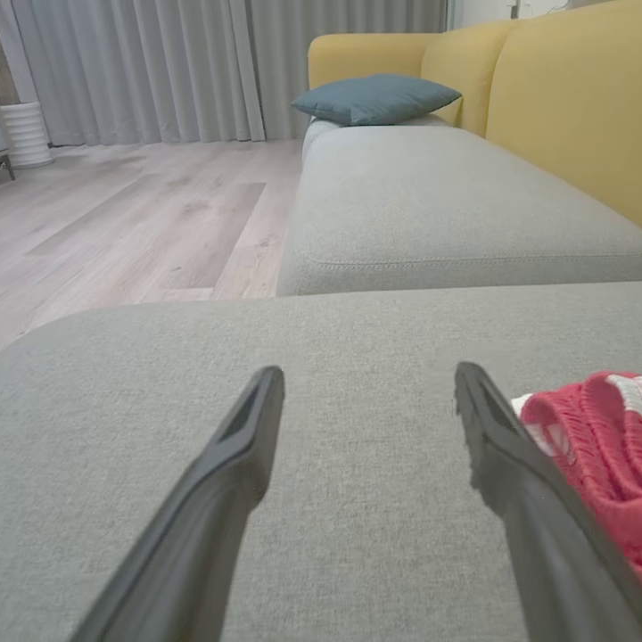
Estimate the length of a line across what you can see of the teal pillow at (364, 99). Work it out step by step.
Actual size: about 64.8 cm
Edges: (292, 102), (459, 96)
Size in pixels = sqrt((459 - 292)^2 + (102 - 96)^2) = 167 px
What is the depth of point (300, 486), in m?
0.219
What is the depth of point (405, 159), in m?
0.954
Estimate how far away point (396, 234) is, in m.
0.605
